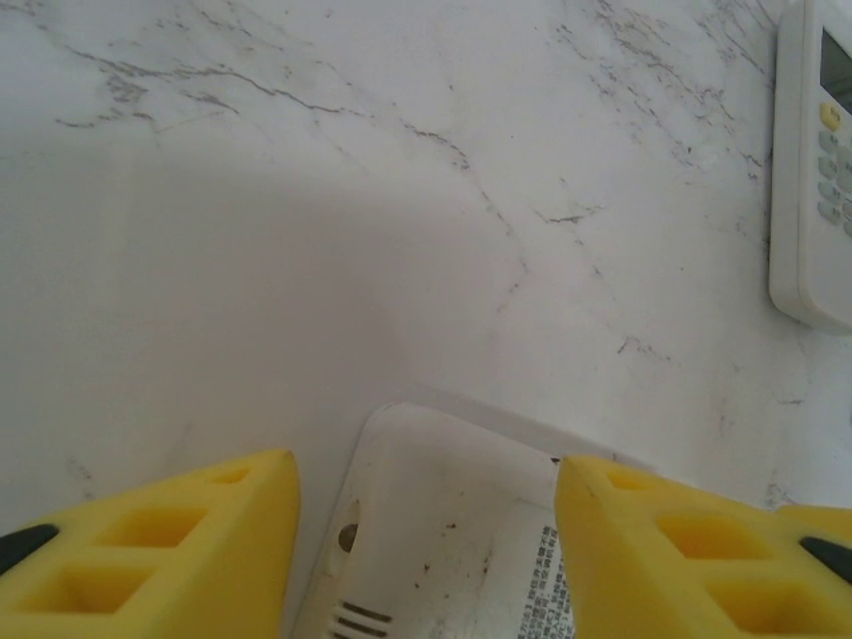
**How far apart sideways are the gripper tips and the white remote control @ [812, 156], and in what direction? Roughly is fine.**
14 centimetres right, roughly.

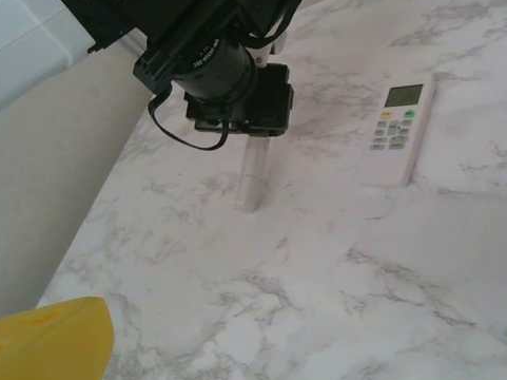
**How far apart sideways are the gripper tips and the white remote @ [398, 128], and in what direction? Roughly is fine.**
8 centimetres right, roughly.

